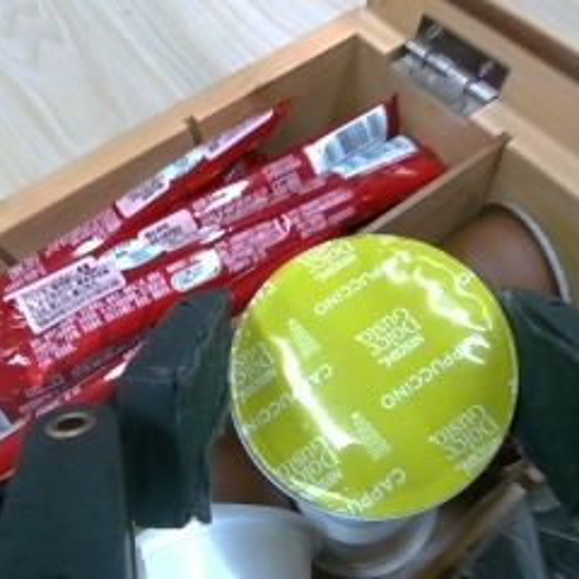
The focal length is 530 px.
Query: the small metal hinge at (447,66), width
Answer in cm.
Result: about 1.9 cm
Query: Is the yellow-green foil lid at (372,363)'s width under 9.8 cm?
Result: yes
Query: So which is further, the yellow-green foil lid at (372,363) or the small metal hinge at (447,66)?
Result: the small metal hinge
